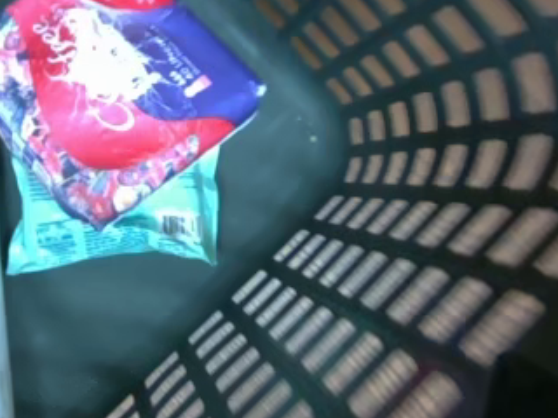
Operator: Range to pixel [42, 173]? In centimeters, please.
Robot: 27.0
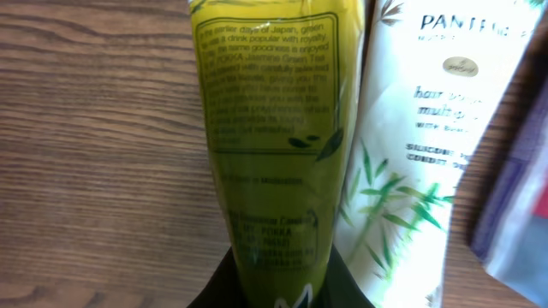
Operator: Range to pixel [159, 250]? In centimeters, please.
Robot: 16.2
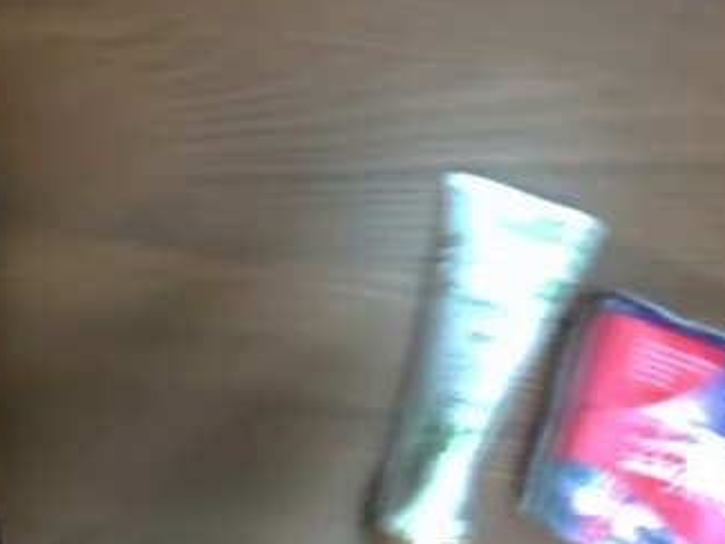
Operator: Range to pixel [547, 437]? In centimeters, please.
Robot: 40.7
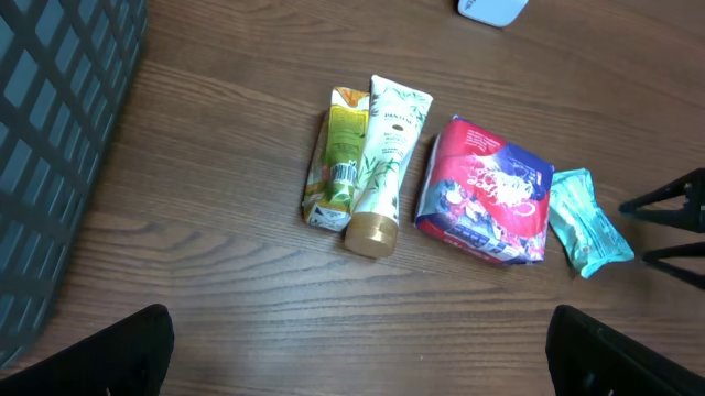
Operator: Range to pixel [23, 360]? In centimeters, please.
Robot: 26.3
